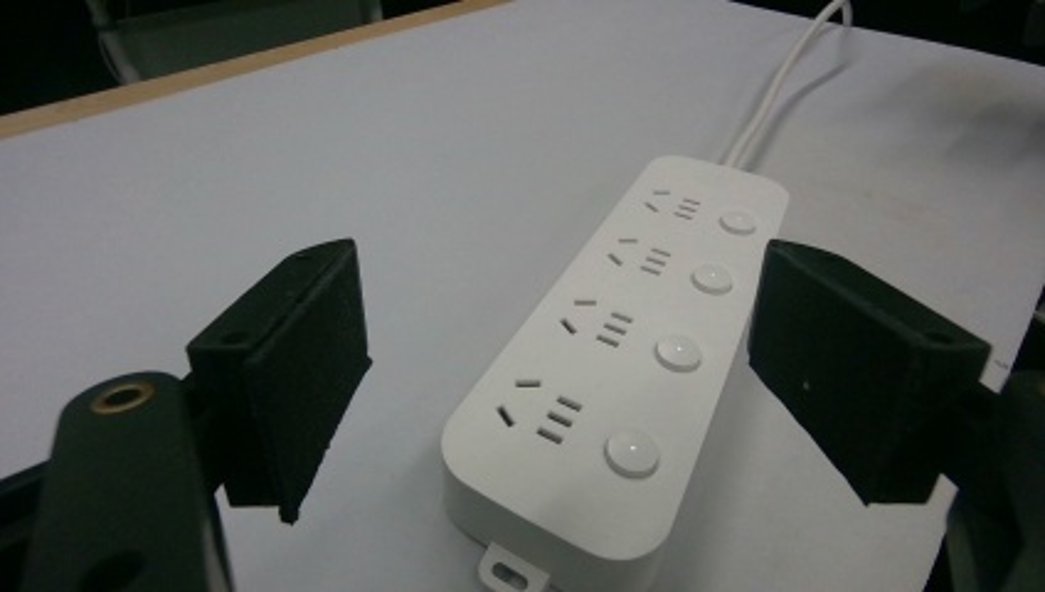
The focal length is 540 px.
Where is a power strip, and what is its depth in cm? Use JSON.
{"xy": [617, 371], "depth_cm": 17.3}
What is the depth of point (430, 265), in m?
0.259
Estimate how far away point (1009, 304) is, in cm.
23.8
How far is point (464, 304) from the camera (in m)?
0.239
